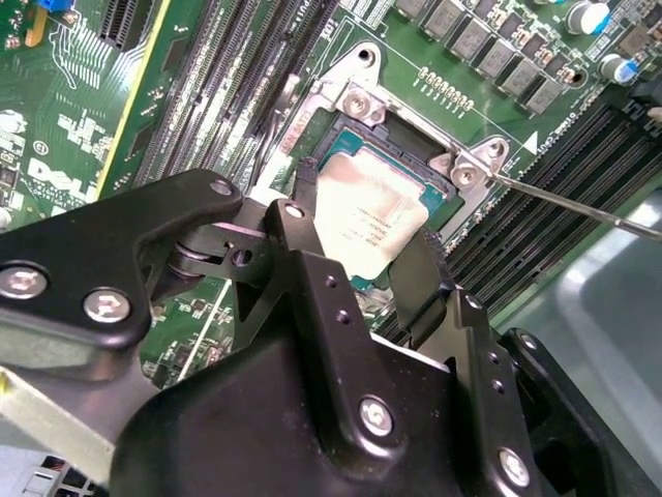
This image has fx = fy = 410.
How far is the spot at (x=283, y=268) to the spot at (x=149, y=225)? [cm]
Approximately 2.9 cm.

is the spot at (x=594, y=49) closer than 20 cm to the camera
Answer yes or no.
Yes.

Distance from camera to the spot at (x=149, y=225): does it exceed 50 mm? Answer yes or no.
Yes.

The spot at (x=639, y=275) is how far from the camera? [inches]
The depth is 5.8 in.

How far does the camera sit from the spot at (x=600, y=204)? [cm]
Approximately 15.4 cm.

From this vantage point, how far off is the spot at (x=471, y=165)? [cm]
The camera is 14.5 cm from the spot at (x=471, y=165).

